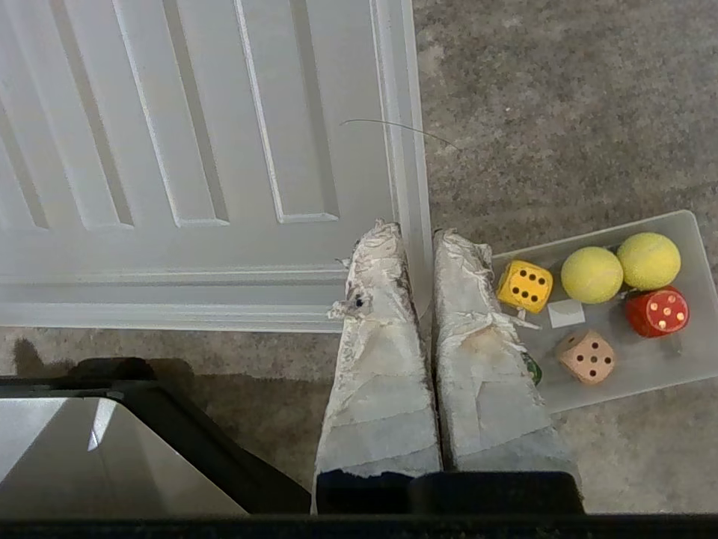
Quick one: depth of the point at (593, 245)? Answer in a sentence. Looking through the camera, the point at (593, 245) is about 22.1 inches away.
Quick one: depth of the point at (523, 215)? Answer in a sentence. Looking through the camera, the point at (523, 215) is about 23.9 inches away.
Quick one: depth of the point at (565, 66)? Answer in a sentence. Looking through the camera, the point at (565, 66) is about 24.2 inches away.
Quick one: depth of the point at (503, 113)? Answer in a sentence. Looking through the camera, the point at (503, 113) is about 24.3 inches away.
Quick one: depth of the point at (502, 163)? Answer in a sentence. Looking through the camera, the point at (502, 163) is about 24.1 inches away.
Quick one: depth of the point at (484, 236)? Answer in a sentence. Looking through the camera, the point at (484, 236) is about 23.8 inches away.
